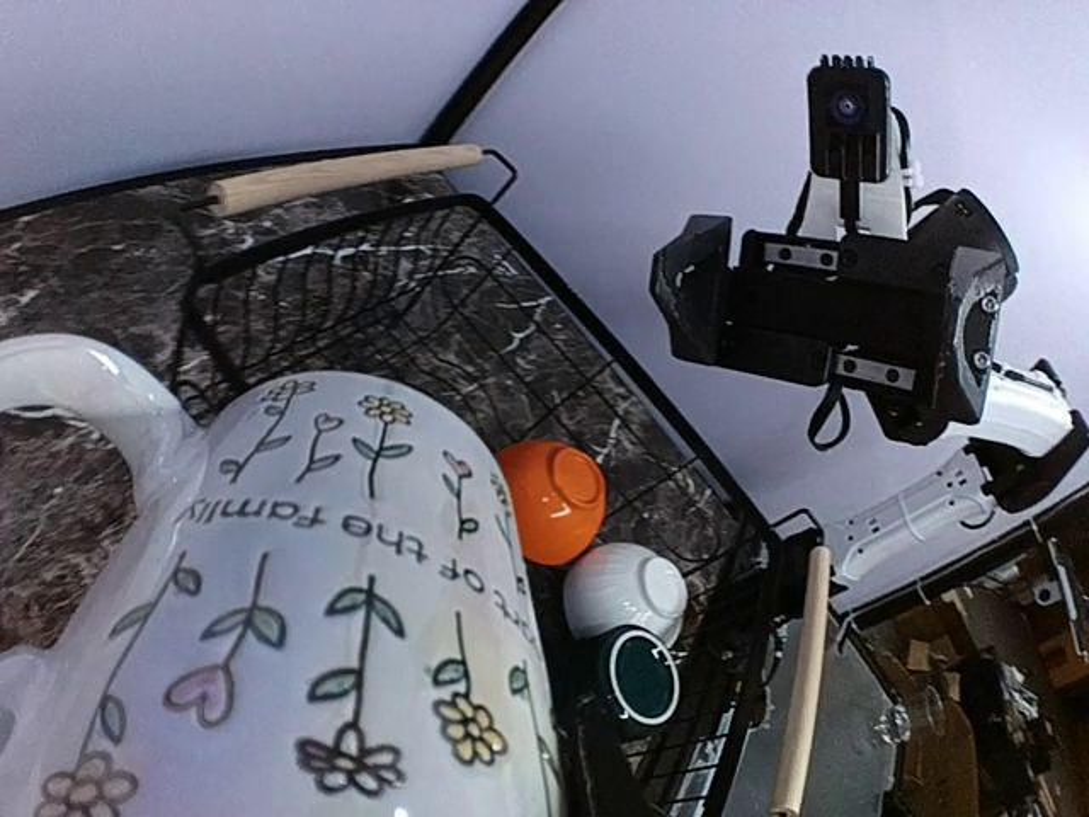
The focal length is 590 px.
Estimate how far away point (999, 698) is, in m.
2.19
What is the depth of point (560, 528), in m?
0.47
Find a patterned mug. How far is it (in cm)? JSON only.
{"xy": [303, 637], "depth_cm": 5.7}
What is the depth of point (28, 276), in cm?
32.6
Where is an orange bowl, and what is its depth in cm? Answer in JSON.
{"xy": [557, 485], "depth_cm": 46.4}
